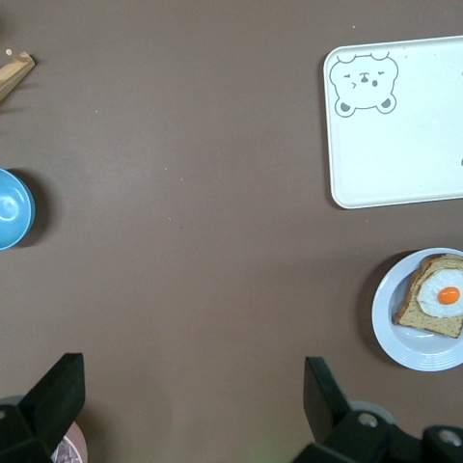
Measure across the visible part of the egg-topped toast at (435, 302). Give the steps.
True size: about 13.8 cm
Opposite edges: (425, 329), (455, 254)
Size in pixels = sqrt((455 - 425)^2 + (329 - 254)^2) = 81 px
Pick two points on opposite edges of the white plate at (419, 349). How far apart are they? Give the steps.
True size: about 21.9 cm
Opposite edges: (435, 248), (435, 370)
Size in pixels = 370 - 248 = 122 px
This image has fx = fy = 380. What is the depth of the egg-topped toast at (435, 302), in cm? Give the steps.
Depth = focal length * true size / size in pixels = 380 * 13.8 / 81 = 64.7 cm
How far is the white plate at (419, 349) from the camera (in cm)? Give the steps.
Depth = focal length * true size / size in pixels = 380 * 21.9 / 122 = 68.2 cm
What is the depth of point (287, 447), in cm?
70.1
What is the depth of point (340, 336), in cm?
67.7
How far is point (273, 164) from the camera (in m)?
0.641
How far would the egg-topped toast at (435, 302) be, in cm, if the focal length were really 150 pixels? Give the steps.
Depth = focal length * true size / size in pixels = 150 * 13.8 / 81 = 25.6 cm
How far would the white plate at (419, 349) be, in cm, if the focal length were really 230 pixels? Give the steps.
Depth = focal length * true size / size in pixels = 230 * 21.9 / 122 = 41.3 cm
